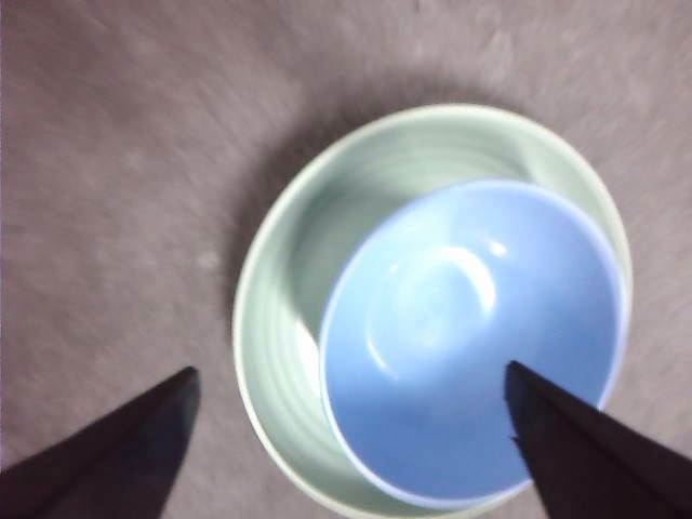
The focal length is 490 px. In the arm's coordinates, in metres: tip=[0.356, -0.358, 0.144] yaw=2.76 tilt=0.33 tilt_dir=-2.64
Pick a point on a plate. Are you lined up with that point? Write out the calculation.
Plate: at (292, 292)
Where the gripper would land: (322, 323)
Error right in the picture ≈ -0.006 m
Error up in the picture ≈ 0.002 m
Picture right, in the arm's axes = (cos(yaw), sin(yaw)) = (cos(2.76), sin(2.76)) = (-0.928, 0.372)
Picture up, in the arm's axes = (-sin(yaw), cos(yaw)) = (-0.372, -0.928)
Move = error right × picture right + error up × picture up = -0.006 × (-0.928, 0.372) + 0.002 × (-0.372, -0.928) = (0.005, -0.004) m
New position = tip + move = (0.356, -0.358) + (0.005, -0.004) = (0.361, -0.362) m
Distance to move = √(0.005² + (-0.004)²) = 0.006 m
Lined up (within 0.02 m)? 0.006 < 0.02, so yes
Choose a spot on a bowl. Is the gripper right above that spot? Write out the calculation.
Bowl: at (470, 335)
Where the gripper would land: (322, 323)
Error right in the picture ≈ 0.086 m
Error up in the picture ≈ -0.024 m
Picture right, in the arm's axes = (cos(yaw), sin(yaw)) = (cos(2.76), sin(2.76)) = (-0.928, 0.372)
Picture up, in the arm's axes = (-sin(yaw), cos(yaw)) = (-0.372, -0.928)
Move = error right × picture right + error up × picture up = 0.086 × (-0.928, 0.372) + (-0.024) × (-0.372, -0.928) = (-0.071, 0.054) m
New position = tip + move = (0.356, -0.358) + (-0.071, 0.054) = (0.285, -0.304) m
Distance to move = √((-0.071)² + 0.054²) = 0.089 m
Lined up (within 0.02 m)? 0.089 ≥ 0.02, so no
